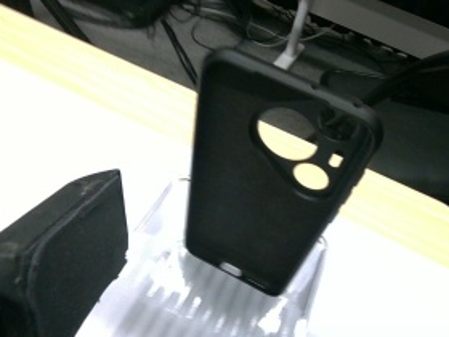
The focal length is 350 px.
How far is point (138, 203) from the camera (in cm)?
27.6
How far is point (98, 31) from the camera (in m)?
1.51
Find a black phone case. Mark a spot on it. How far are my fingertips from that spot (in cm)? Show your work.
Where the fingertips would meet: pixel (291, 178), depth ≈ 11.2 cm
Black phone case: pixel (258, 217), depth ≈ 19.3 cm
Ahead = object depth - fingertip depth = 19.3 - 11.2 = 8.1 cm
Right of the fingertips ≈ -1.2 cm
Down from the fingertips ≈ 2.6 cm
Total distance = √(ahead² + right² + down²) = √(8.1² + (-1.2)² + 2.6²) = 8.6 cm
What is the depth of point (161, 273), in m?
0.24
